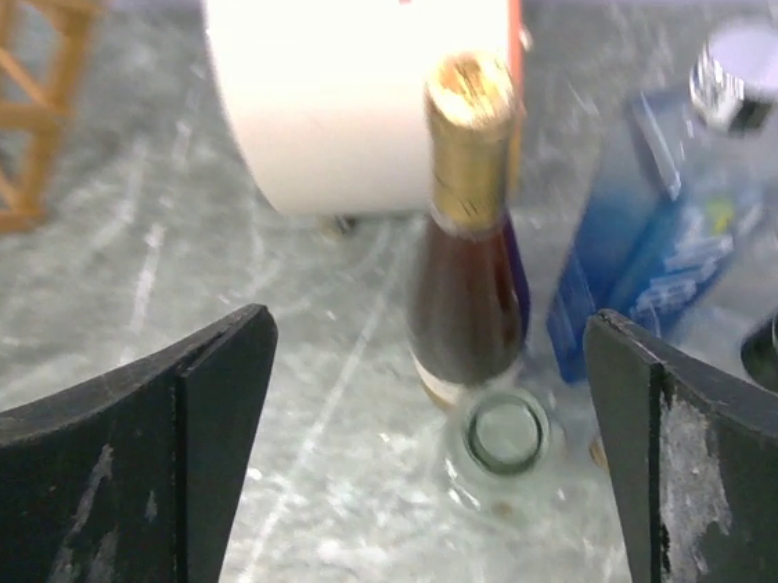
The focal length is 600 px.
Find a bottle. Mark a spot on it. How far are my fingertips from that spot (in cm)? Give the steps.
Where the fingertips would meet: at (429, 323), depth ~ 14.9 cm
Bottle: at (703, 157), depth ~ 22.3 cm
Ahead = object depth - fingertip depth = 22.3 - 14.9 = 7.4 cm
Right of the fingertips ~ 9.9 cm
Down from the fingertips ~ -5.2 cm
Total distance = sqrt(ahead**2 + right**2 + down**2) = sqrt(7.4**2 + 9.9**2 + (-5.2)**2) = 13.4 cm
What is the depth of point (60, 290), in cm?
50.8
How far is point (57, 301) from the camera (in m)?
0.504
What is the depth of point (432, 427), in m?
0.451
